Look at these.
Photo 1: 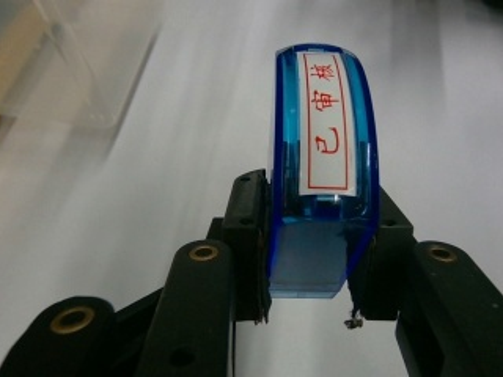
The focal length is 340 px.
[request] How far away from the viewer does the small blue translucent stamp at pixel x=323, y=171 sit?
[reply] 6.8 centimeters
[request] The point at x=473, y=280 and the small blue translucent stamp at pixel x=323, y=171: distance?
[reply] 3.5 centimeters
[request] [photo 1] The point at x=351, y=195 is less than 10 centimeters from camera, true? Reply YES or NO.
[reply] YES
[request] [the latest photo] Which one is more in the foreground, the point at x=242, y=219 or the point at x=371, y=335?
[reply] The point at x=242, y=219
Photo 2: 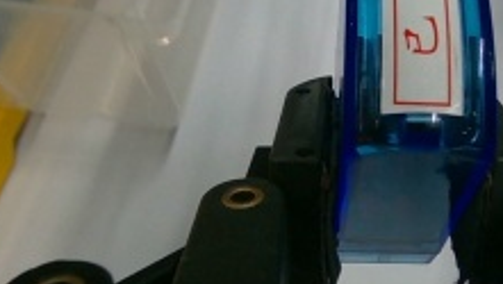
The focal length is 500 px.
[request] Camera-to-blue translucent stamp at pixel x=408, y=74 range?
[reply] 6.5 centimeters
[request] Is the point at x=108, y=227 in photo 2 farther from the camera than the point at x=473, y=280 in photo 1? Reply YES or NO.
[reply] YES
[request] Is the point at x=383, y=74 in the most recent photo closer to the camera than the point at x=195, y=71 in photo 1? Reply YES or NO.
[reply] YES
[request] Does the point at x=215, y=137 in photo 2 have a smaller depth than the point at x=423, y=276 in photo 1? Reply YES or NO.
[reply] NO
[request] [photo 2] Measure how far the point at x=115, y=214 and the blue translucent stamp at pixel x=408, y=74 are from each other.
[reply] 19.8 centimeters
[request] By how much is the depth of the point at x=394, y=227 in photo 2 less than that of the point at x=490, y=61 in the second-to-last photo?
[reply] 16.8 centimeters
